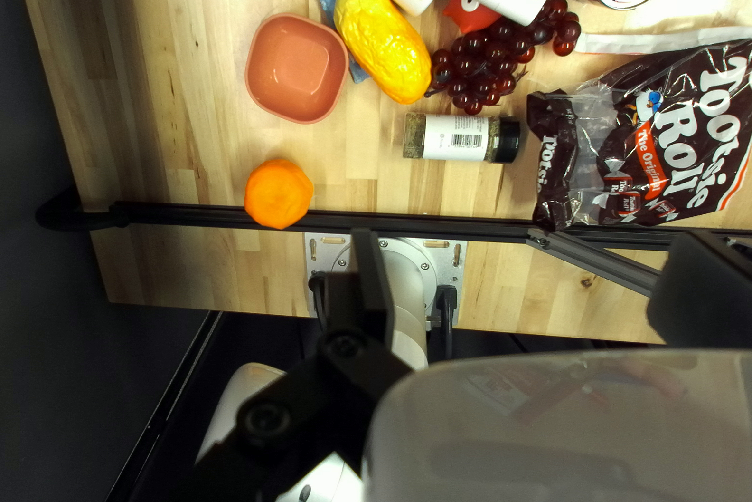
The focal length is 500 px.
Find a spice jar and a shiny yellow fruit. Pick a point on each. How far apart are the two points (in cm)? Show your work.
Spice jar: at (444, 137), depth ≈ 47.3 cm
Shiny yellow fruit: at (384, 41), depth ≈ 43.7 cm
Gap across the image ≈ 9.7 cm
Depth gap = 47.3 − 43.7 = 3.6 cm
Straight-line distance = √(gap across the image² + depth gap²) = √(9.7² + 3.6²) = 10.3 cm
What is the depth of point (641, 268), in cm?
46.0
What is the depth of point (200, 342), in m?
1.05
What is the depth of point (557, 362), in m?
0.08
